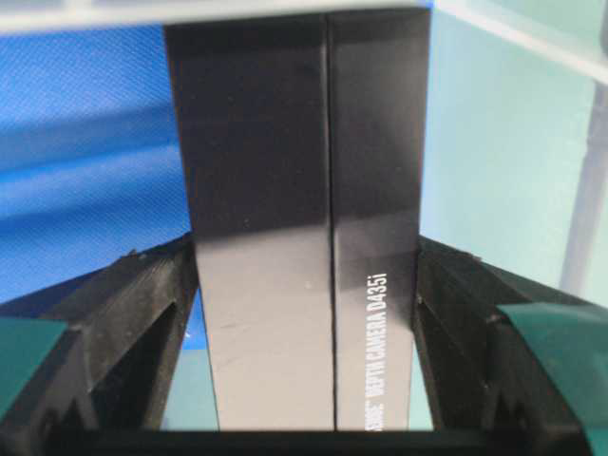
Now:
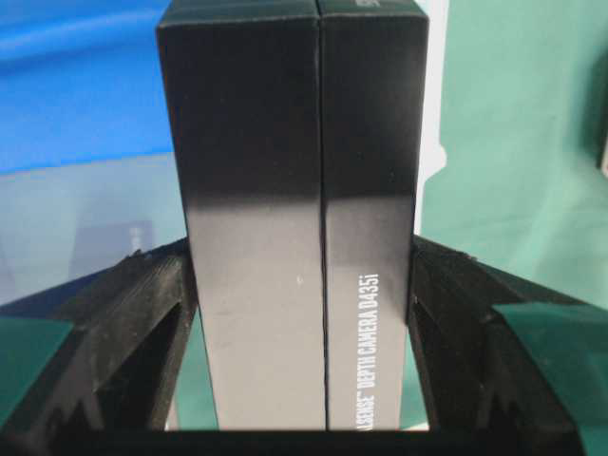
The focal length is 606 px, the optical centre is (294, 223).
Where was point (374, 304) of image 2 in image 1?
moved
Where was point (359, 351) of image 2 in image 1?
moved
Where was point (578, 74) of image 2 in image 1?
out of view
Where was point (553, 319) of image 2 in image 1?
on the gripper
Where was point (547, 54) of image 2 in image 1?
out of view
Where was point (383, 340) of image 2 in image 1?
moved
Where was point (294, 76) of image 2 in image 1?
moved
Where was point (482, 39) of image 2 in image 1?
out of view
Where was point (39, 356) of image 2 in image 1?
on the gripper
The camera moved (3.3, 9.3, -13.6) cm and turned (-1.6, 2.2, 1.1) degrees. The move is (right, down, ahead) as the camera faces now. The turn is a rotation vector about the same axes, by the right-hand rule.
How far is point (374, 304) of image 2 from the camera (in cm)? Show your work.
Match in image 1: it moved, so can't triangulate
Estimated depth ≈ 15.0 cm
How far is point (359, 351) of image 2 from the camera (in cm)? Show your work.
Match in image 1: it moved, so can't triangulate
Estimated depth ≈ 15.7 cm
